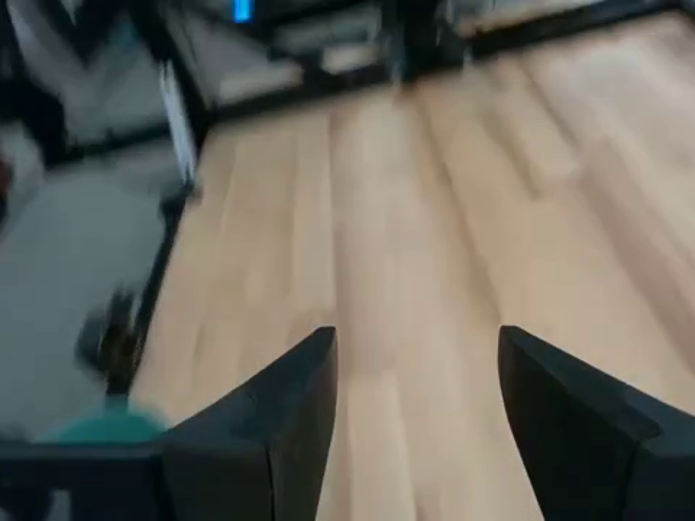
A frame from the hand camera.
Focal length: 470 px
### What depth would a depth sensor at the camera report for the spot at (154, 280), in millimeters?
524 millimeters

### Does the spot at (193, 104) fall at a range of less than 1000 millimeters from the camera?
yep

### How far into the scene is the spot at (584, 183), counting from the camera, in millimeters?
458 millimeters

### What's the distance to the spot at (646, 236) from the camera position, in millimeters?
394 millimeters

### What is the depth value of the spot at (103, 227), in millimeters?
623 millimeters

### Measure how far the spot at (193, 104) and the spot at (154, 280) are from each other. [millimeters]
339 millimeters

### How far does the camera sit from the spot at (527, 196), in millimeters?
467 millimeters

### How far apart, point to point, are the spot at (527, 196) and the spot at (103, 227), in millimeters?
522 millimeters

